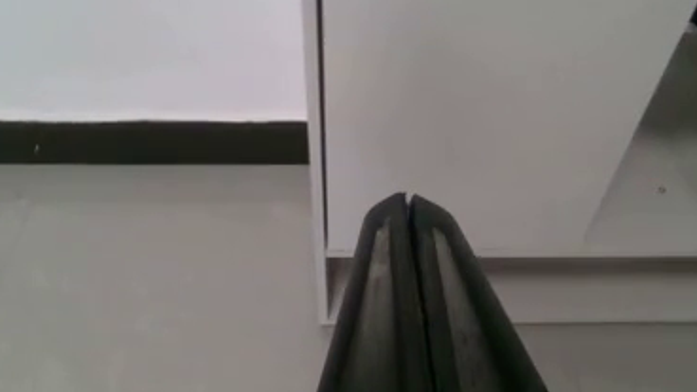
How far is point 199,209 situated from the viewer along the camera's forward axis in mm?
654

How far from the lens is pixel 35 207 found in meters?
0.65

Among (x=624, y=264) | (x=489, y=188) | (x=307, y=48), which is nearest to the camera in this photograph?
(x=307, y=48)

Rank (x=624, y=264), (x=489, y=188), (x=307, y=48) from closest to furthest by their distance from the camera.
(x=307, y=48) → (x=489, y=188) → (x=624, y=264)

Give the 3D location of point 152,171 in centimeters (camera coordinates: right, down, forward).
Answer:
(-21.6, -2.6, 68.4)

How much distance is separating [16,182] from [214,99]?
0.24m

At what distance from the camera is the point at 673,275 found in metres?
0.60

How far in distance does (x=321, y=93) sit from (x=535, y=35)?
0.13m

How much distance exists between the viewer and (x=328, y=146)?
0.41 meters

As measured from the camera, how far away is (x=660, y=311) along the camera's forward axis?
58.3cm

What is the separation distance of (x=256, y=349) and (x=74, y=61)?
0.33m

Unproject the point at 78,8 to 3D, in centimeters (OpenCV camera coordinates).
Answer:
(-24.7, -17.1, 57.7)

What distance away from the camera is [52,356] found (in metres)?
0.55

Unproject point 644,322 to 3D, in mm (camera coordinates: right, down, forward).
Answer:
(286, 123, 582)

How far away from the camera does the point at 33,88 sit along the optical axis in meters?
0.63

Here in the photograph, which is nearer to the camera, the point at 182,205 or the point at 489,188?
the point at 489,188

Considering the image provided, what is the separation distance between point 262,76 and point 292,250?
0.18 metres

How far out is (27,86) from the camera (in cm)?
63.1

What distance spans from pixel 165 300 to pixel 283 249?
0.407 feet

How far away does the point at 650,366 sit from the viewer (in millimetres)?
552

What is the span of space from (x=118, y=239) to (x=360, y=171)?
324 millimetres

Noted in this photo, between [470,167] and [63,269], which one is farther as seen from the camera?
[63,269]

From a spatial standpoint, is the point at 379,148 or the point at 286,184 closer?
the point at 379,148
